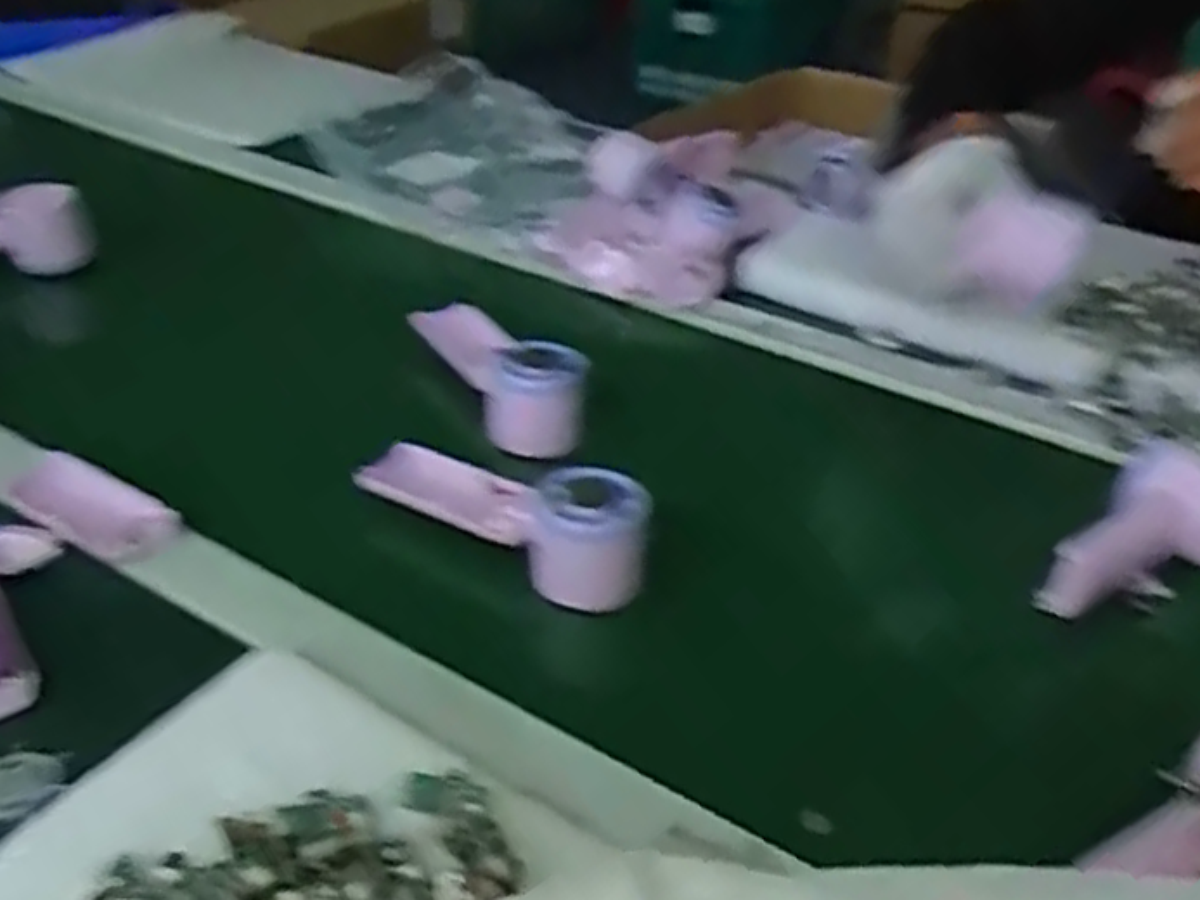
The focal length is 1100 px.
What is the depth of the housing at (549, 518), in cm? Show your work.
Opposite edges: (353, 481), (650, 518)
Physical size ~ 16.4 cm
Size in the image = sqrt((650 - 353)**2 + (518 - 481)**2) = 299 px
Distance = focal length * physical size / size in the image = 1100 * 16.4 / 299 = 60.3 cm
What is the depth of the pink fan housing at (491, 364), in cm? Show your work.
Opposite edges: (407, 321), (584, 396)
Physical size ~ 12.8 cm
Size in the image = sqrt((584 - 407)**2 + (396 - 321)**2) = 192 px
Distance = focal length * physical size / size in the image = 1100 * 12.8 / 192 = 73.3 cm
